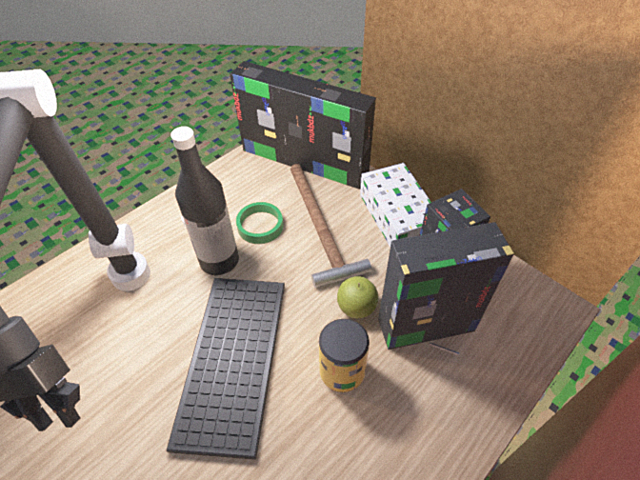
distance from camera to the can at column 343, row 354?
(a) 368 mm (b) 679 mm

b

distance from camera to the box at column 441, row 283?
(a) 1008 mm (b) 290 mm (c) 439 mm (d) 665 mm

d

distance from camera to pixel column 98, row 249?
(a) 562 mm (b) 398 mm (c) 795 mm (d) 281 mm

c

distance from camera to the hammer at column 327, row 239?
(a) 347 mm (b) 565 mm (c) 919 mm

c

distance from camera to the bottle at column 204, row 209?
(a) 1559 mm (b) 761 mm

b

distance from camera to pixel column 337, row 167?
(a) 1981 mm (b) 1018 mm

b

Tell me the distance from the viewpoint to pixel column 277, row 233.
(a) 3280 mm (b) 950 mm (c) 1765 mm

b

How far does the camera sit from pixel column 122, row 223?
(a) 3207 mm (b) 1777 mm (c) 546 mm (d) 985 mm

d

